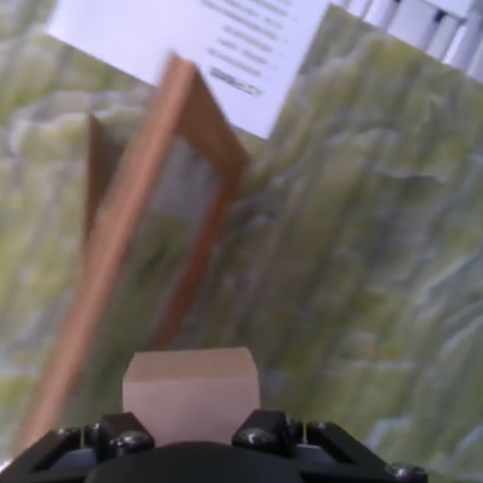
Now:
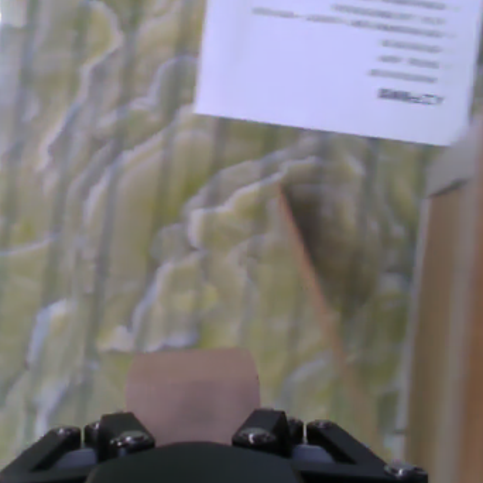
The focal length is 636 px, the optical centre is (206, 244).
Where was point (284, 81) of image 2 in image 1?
[133, 32]
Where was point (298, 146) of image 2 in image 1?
[131, 93]
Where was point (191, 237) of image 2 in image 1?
[11, 143]
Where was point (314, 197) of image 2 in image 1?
[130, 141]
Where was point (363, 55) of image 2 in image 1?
[207, 32]
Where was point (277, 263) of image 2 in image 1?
[82, 189]
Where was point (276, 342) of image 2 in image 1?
[60, 258]
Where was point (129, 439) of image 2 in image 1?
on the gripper
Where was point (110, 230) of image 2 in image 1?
out of view
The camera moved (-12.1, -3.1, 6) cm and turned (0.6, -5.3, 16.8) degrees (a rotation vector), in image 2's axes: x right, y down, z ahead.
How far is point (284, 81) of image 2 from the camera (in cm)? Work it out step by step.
Match in image 1: (133, 32)
Lens distortion: small
With the camera's turn undone = (133, 32) rotated by (-0.6, 5.3, -16.8) degrees = (135, 63)
Parallax in x = 135 − 284 = -149 px
Pixels from centre = 135 − 206 = -71 px
Depth = (focal length × move right − pixels from centre × move ahead) ÷ parallax = (636 × (-12.1) − (-71) × 6) ÷ (-149) = (-7695.6 − (-426)) ÷ (-149) = -7269.6 ÷ (-149) = 48.8 cm
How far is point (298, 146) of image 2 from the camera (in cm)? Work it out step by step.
Match in image 1: (131, 93)
Lens distortion: small
With the camera's turn undone = (131, 93) rotated by (-0.6, 5.3, -16.8) degrees = (151, 121)
Parallax in x = 151 − 298 = -147 px
Pixels from centre = 151 − 206 = -55 px
Depth = (focal length × move right − pixels from centre × move ahead) ÷ parallax = (636 × (-12.1) − (-55) × 6) ÷ (-147) = (-7695.6 − (-330)) ÷ (-147) = -7365.6 ÷ (-147) = 50.1 cm
